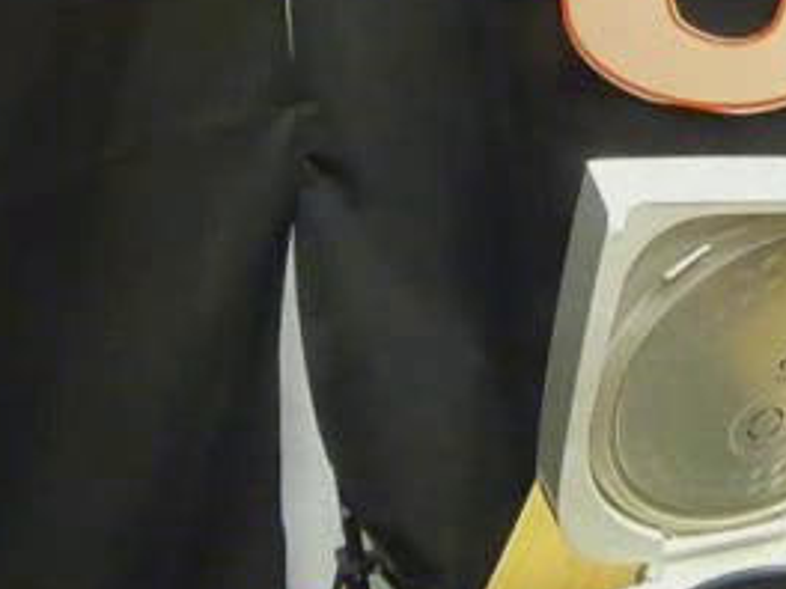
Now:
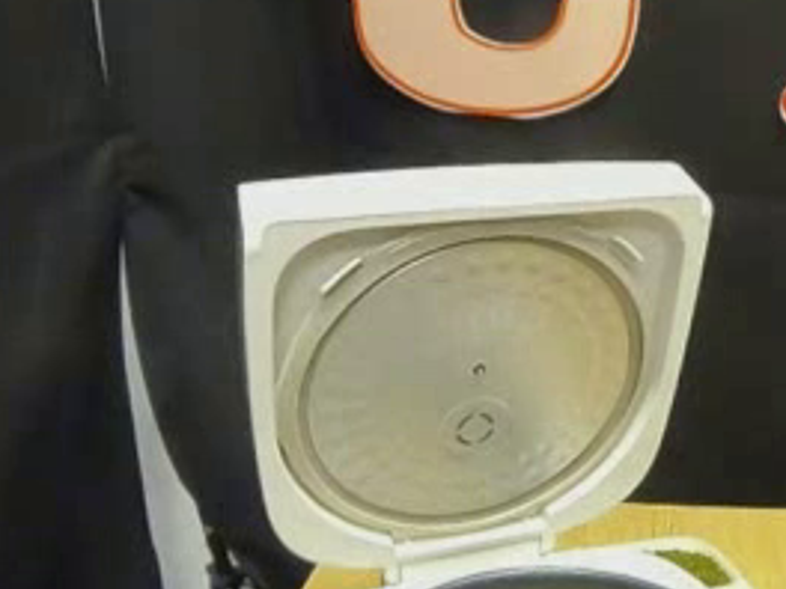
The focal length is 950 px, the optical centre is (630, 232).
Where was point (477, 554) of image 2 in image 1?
[739, 550]
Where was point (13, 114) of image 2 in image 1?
[199, 78]
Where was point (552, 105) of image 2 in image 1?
[764, 102]
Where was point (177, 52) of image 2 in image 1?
[370, 25]
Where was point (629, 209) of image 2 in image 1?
out of view
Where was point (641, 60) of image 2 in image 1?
out of view
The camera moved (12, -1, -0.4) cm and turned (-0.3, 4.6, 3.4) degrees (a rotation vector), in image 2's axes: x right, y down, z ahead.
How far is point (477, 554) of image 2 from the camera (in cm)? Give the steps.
Same point in image 1: (739, 550)
Lens distortion: too large to triangulate
Depth ≈ 52.5 cm
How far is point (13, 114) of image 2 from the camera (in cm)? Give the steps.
Same point in image 1: (199, 78)
Lens distortion: too large to triangulate
Depth ≈ 74.6 cm
